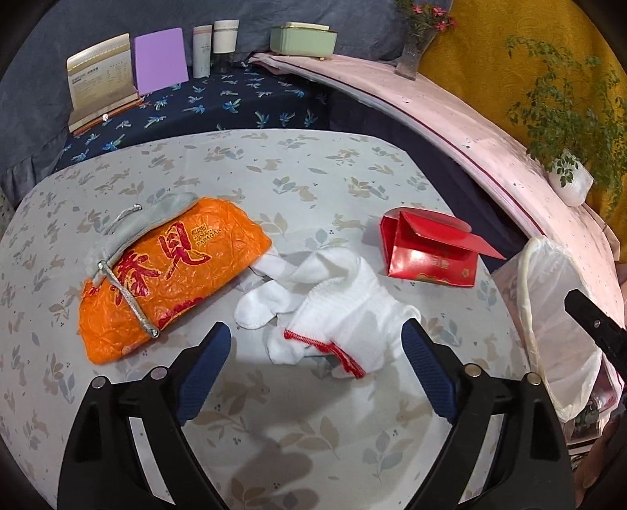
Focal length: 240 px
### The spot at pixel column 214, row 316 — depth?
Around 141 mm.

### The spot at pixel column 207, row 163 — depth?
Around 231 mm.

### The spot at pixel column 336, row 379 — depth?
Around 130 mm.

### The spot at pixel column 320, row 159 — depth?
Around 263 mm.

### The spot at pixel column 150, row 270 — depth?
Around 120 mm.

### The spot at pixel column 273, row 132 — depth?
Around 288 mm.

